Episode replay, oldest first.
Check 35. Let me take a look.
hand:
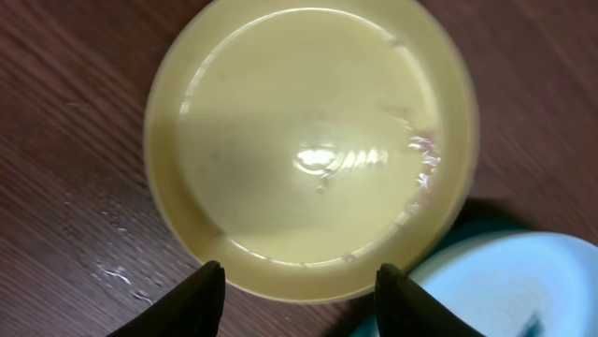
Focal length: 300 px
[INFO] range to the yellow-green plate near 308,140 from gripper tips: 4.2 in
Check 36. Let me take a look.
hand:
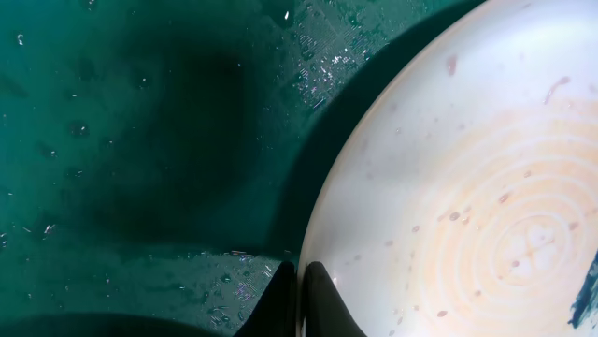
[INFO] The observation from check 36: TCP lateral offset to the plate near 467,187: 2.3 in right
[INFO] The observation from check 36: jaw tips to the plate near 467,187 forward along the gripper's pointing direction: 0.8 in
